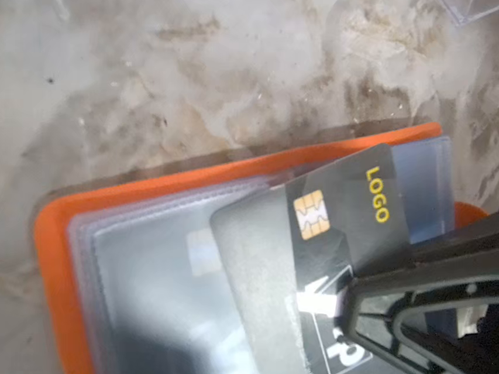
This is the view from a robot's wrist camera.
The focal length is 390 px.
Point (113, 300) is 0 millimeters above the work surface.
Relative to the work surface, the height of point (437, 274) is 34 millimeters.
